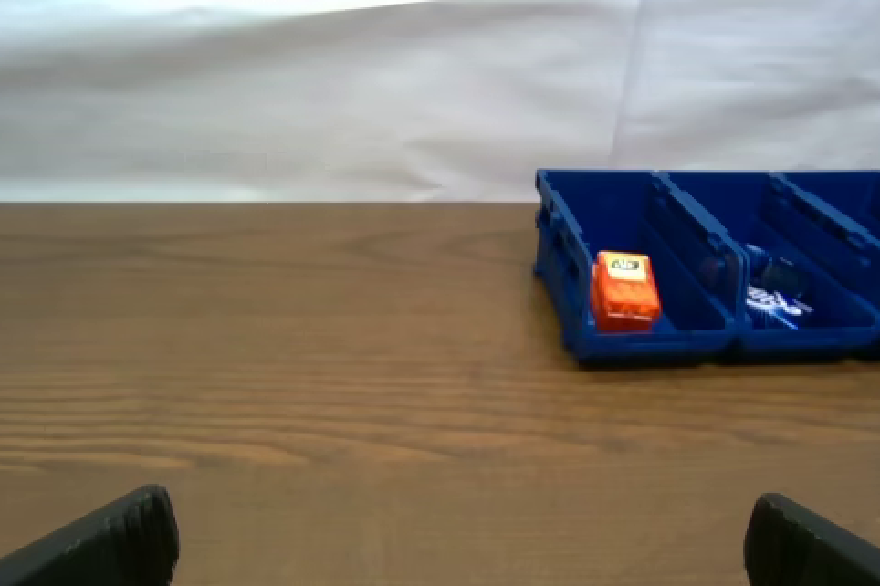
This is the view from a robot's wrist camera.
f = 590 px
How far left or right of the fingertips is the orange candy at 627,302?
=> 0.096 m right
Forward distance along the approach axis, fingertips to the orange candy at 627,302?
=> 0.278 m
